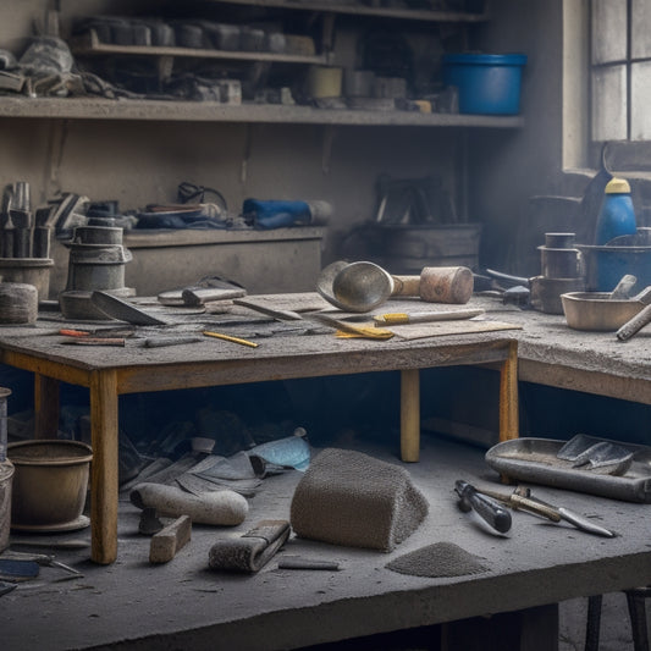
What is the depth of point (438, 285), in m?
4.438
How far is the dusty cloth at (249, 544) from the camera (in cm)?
306.6
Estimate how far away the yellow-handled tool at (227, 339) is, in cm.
349.1
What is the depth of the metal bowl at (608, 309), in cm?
407.0
